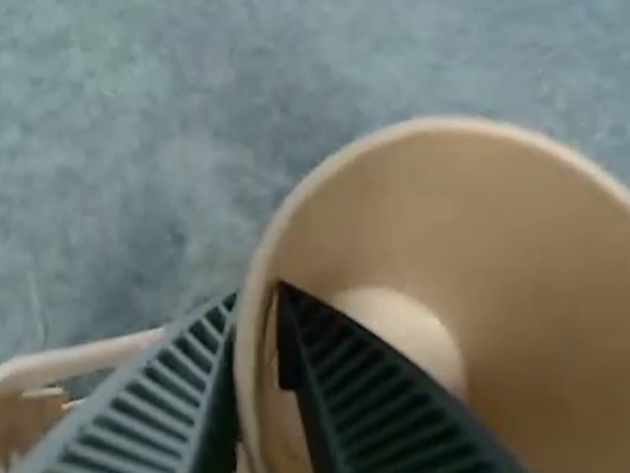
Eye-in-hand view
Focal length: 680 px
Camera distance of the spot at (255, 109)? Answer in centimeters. Around 33 cm.
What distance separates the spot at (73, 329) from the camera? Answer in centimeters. It's about 29 cm away.
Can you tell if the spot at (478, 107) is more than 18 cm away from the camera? Yes.
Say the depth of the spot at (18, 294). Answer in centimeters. Close to 28 cm.
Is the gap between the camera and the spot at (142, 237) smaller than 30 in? Yes.
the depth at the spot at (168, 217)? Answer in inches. 12 in or so.
